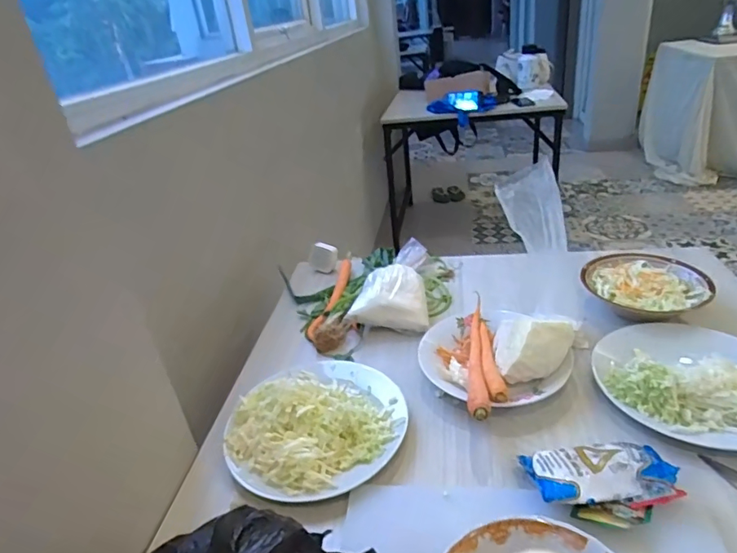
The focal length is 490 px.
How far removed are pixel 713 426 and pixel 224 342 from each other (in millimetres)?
770

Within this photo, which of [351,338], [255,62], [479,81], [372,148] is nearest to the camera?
[351,338]

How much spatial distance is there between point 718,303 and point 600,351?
31.6cm

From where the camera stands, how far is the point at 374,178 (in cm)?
261.2

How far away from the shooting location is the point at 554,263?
2.878 ft

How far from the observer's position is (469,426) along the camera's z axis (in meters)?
0.61

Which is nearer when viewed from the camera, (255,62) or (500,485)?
(500,485)

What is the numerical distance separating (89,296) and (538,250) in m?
0.58

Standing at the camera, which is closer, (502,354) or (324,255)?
(502,354)

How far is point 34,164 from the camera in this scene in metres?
0.47

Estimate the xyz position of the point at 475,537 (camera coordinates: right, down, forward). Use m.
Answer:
(0.092, 0.224, 0.423)

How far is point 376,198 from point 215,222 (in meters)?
1.95

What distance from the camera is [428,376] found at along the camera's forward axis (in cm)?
67.1

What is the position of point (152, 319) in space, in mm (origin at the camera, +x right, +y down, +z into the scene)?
(-304, 60, 695)

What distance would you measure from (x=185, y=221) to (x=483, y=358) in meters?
0.46

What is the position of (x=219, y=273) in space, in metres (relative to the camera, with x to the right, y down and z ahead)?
(-0.240, -0.005, 0.797)

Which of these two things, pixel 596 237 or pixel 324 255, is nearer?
pixel 324 255

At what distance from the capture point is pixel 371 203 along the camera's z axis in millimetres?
2639

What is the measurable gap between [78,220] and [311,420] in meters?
0.35

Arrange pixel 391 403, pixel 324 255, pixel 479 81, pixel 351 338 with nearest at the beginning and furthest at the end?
pixel 391 403 < pixel 351 338 < pixel 324 255 < pixel 479 81

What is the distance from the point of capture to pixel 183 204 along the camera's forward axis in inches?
27.31

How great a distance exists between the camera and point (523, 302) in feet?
2.83

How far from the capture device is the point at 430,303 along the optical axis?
86.5 cm
